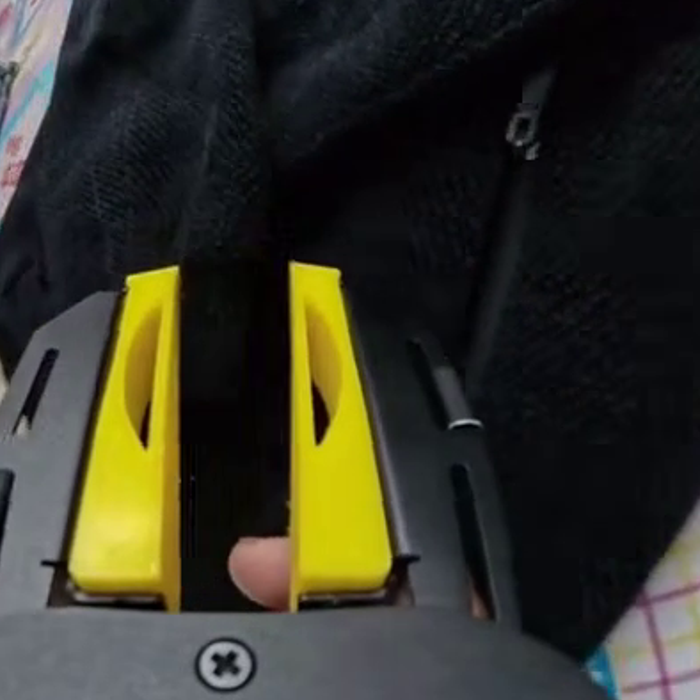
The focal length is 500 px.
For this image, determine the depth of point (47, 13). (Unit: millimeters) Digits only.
699
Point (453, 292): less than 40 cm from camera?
Yes.
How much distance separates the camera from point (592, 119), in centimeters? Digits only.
15.6
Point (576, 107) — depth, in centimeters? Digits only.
16.0
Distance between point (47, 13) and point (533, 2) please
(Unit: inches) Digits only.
39.0
